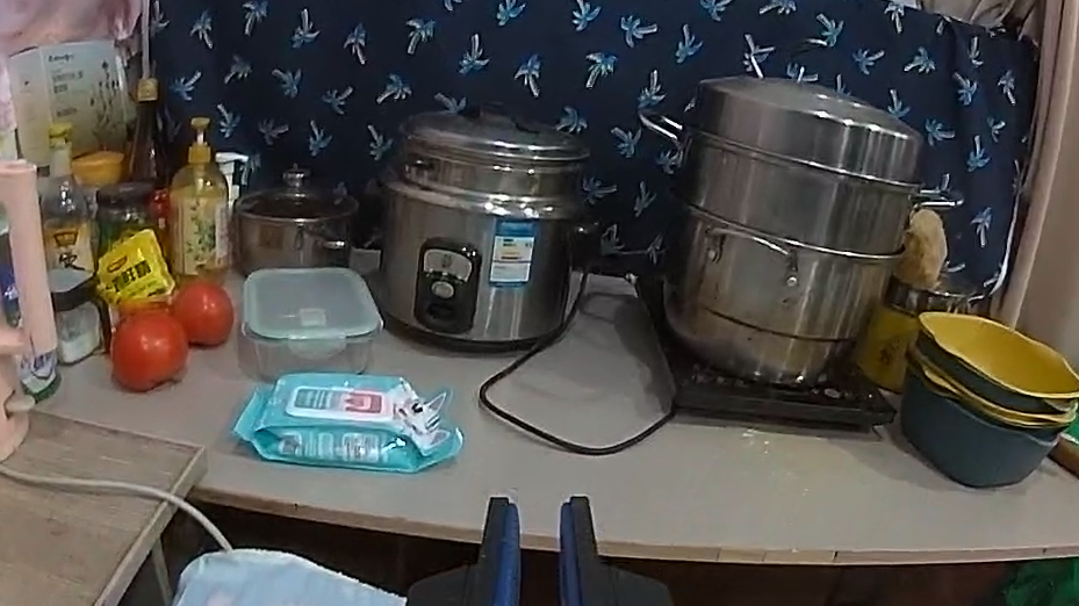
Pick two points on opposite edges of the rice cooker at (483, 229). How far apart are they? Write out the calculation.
True span ≈ 26.0 cm
Edge pixels: (384, 224), (595, 236)
Span in pixels = √((595 − 384)² + (236 − 224)²) = 211 px
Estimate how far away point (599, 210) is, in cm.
109.8
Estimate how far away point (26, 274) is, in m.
0.434
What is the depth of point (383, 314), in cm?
89.0
